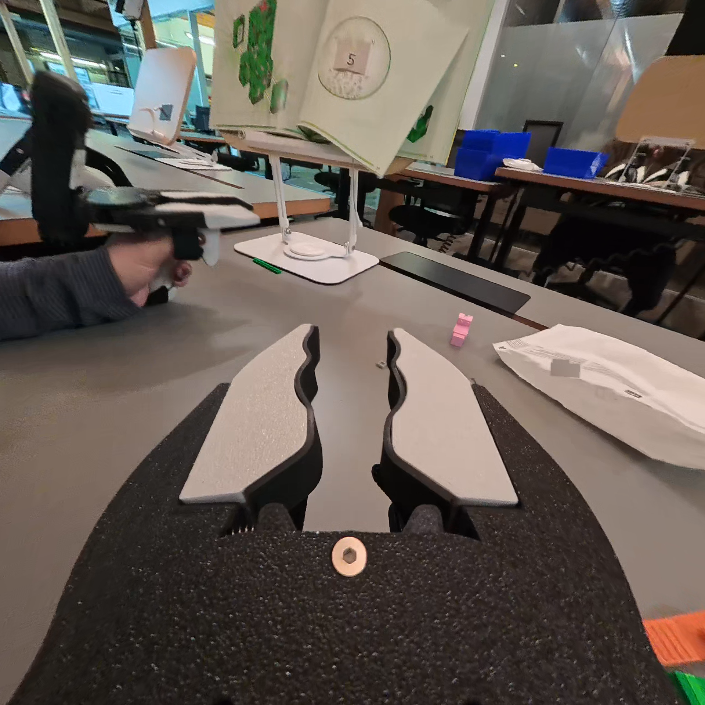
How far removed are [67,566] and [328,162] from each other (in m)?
0.477

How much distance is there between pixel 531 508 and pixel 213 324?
338 mm

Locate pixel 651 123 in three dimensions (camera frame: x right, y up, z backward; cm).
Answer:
(108.4, 83.1, -107.4)

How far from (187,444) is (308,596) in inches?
1.81

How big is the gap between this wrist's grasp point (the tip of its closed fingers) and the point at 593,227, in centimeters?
185.8

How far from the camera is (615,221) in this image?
123.7 cm

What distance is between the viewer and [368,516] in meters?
0.182

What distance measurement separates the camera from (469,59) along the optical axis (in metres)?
0.331

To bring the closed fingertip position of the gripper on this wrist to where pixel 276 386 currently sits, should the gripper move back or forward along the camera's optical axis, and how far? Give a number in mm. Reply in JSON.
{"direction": "back", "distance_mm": 52}

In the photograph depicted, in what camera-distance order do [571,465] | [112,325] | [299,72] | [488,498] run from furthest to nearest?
1. [299,72]
2. [112,325]
3. [571,465]
4. [488,498]

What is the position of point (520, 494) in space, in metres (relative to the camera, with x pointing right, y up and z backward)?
(0.036, -0.030, -0.063)

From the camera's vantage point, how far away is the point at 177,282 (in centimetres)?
34.1

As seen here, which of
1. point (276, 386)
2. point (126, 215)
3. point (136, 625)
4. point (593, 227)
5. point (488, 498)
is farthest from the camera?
point (593, 227)

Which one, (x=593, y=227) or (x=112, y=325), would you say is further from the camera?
(x=593, y=227)

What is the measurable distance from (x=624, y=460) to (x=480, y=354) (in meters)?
0.149

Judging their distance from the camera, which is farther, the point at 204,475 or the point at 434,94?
the point at 434,94

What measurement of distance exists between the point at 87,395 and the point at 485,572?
29.7 centimetres

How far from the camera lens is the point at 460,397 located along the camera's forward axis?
0.088 meters

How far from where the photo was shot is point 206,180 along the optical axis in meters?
0.773

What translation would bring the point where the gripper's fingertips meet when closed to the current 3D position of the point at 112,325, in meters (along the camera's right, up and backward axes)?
(-0.252, 0.018, -0.167)

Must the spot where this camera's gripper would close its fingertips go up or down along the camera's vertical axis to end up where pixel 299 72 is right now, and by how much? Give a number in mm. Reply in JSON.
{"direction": "up", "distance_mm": 354}

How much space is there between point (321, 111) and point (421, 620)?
0.440 m

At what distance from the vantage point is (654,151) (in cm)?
144.4

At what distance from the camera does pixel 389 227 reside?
2.907m

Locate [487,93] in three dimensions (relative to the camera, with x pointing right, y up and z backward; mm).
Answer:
(1415, 2705, -3093)

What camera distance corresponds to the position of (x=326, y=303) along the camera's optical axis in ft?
1.300

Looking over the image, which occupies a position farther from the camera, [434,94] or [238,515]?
[434,94]
